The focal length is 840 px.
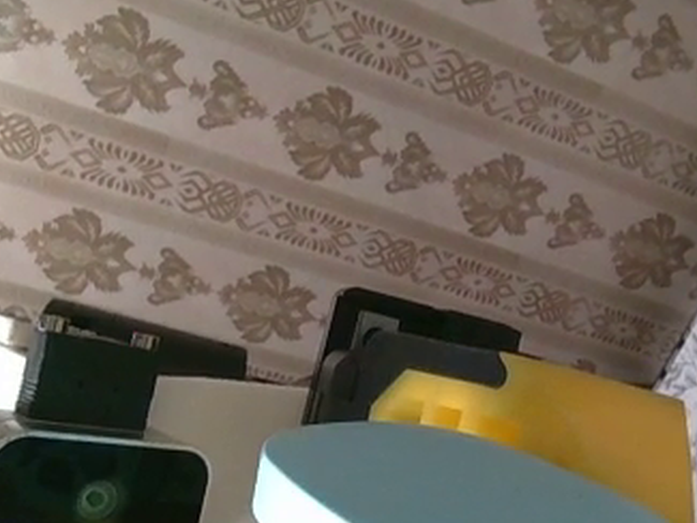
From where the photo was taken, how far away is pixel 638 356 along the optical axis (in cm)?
69.7

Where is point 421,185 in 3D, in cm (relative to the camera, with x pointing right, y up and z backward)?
(5.5, 5.5, -62.6)

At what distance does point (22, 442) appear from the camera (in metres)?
0.15

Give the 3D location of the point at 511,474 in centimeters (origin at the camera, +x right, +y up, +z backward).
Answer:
(2.0, -2.6, -10.1)

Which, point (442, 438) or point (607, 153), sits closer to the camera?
point (442, 438)

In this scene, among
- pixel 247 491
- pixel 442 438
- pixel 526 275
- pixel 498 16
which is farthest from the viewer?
pixel 526 275

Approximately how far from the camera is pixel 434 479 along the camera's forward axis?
0.10 m

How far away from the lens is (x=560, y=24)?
1.902 feet

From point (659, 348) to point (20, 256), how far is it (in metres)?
0.51

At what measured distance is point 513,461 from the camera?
0.11 metres

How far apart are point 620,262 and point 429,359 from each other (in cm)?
55.3

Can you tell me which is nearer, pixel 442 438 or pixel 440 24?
pixel 442 438

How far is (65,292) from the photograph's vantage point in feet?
2.13

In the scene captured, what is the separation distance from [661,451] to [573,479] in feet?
0.10

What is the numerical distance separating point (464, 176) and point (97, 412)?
487 mm

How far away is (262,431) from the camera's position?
18.9 cm

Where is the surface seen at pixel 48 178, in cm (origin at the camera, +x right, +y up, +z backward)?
(-20.1, 5.4, -61.6)

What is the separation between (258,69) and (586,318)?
1.052ft

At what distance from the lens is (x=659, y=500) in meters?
0.12

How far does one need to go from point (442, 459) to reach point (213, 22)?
1.681 ft

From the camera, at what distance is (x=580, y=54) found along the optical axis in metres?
0.59

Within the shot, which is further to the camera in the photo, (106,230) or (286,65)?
(106,230)

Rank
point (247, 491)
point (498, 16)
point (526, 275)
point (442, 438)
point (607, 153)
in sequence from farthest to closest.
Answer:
point (526, 275)
point (607, 153)
point (498, 16)
point (247, 491)
point (442, 438)
